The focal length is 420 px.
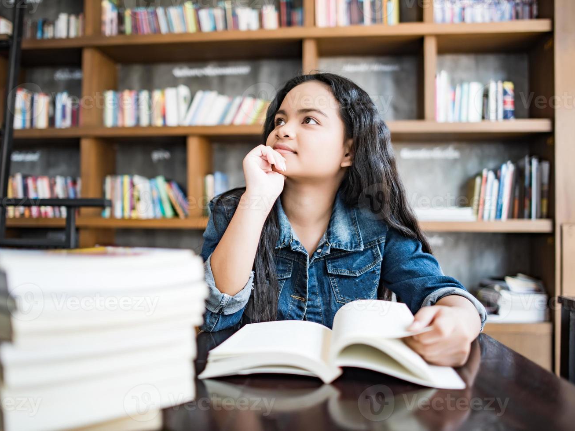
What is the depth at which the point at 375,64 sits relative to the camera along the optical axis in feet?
8.66

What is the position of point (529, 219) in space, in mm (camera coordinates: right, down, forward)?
(1291, 20, 2233)

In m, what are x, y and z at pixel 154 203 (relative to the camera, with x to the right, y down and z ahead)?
(-0.79, -0.07, 2.49)

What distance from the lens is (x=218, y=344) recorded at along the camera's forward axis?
712mm

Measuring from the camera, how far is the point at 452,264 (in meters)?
2.59

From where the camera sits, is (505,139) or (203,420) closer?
(203,420)

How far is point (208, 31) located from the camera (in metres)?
2.39

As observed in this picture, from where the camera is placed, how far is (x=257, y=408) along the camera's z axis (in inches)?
17.5

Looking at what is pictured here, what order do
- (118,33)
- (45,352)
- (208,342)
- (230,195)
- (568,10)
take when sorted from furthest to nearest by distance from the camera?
1. (118,33)
2. (568,10)
3. (230,195)
4. (208,342)
5. (45,352)

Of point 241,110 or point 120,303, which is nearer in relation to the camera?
point 120,303

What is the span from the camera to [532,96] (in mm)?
2475

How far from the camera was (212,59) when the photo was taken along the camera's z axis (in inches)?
107

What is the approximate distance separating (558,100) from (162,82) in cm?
234

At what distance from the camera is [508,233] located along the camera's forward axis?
8.37 ft

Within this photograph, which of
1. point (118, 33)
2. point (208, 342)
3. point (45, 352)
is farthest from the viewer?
point (118, 33)

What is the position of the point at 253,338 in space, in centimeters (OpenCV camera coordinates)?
(-5, 18, 61)

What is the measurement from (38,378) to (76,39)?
8.64 ft

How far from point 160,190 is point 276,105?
1262 millimetres

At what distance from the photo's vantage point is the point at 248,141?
2.68m

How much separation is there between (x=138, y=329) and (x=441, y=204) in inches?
97.7

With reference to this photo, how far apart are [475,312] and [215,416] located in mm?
490

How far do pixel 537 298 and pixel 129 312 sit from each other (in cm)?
234

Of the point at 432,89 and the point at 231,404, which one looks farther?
the point at 432,89
